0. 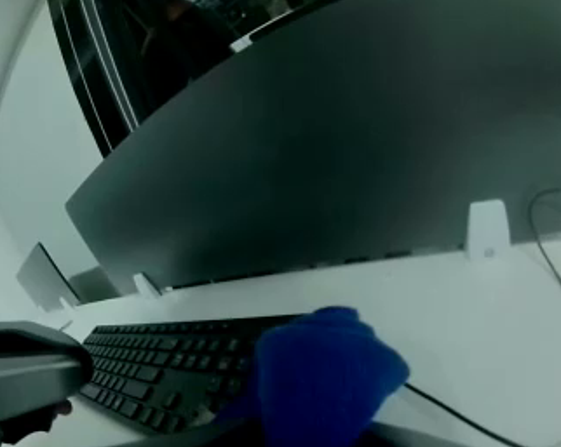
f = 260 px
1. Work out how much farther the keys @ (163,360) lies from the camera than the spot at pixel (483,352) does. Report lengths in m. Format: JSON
{"value_m": 0.093}
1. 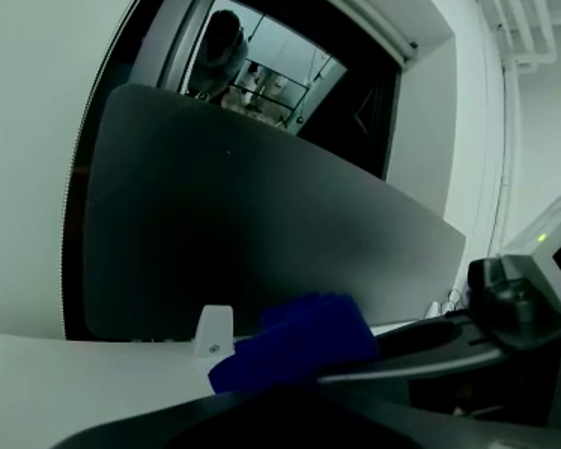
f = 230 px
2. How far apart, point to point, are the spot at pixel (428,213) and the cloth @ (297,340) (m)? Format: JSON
{"value_m": 0.420}
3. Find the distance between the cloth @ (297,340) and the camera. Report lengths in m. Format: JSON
{"value_m": 0.116}
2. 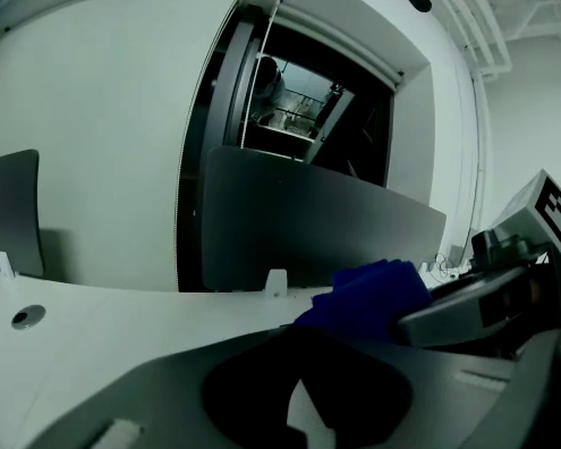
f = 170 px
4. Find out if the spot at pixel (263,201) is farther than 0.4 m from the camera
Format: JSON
{"value": false}
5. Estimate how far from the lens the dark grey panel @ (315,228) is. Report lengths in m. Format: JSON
{"value_m": 0.318}
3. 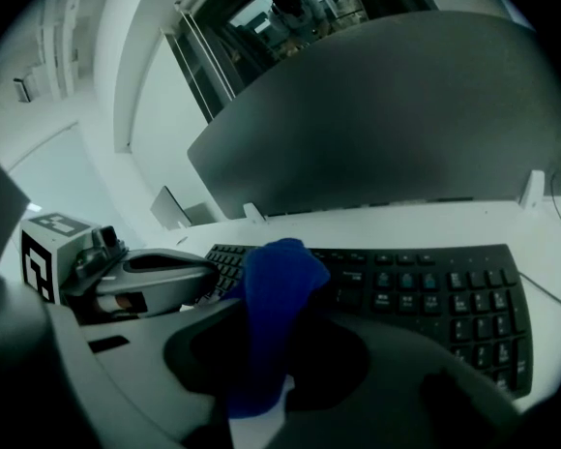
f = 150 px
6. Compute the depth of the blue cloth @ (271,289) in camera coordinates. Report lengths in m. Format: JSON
{"value_m": 0.078}
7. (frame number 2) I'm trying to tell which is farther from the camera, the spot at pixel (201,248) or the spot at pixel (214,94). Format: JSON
{"value": "spot at pixel (214,94)"}
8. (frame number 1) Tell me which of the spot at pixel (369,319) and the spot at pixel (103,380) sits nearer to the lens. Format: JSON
{"value": "spot at pixel (103,380)"}
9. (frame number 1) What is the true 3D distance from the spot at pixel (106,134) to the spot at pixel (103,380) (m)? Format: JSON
{"value_m": 0.209}
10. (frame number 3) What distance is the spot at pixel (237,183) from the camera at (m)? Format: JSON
{"value_m": 0.317}
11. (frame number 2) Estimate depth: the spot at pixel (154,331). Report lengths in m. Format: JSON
{"value_m": 0.182}
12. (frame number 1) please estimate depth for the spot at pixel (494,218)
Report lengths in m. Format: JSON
{"value_m": 1.119}
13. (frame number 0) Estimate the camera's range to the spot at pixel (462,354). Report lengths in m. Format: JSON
{"value_m": 0.141}
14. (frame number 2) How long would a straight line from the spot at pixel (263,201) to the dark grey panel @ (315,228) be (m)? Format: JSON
{"value_m": 0.111}
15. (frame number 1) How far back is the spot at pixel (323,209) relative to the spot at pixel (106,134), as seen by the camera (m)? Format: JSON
{"value_m": 0.117}
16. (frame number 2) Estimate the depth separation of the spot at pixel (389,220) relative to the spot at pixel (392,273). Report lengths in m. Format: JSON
{"value_m": 0.280}
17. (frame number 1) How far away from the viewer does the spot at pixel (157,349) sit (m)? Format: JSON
{"value_m": 0.200}
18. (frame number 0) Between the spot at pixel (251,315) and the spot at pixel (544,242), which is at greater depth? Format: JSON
{"value": "spot at pixel (251,315)"}
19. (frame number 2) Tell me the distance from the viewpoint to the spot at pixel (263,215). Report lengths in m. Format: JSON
{"value_m": 0.284}
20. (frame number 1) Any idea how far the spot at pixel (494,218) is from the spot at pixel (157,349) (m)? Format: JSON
{"value_m": 1.737}
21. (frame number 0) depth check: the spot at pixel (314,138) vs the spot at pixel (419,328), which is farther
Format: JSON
{"value": "spot at pixel (314,138)"}
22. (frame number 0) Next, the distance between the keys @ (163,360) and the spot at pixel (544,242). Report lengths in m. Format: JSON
{"value_m": 0.398}
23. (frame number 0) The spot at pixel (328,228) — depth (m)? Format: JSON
{"value_m": 0.281}
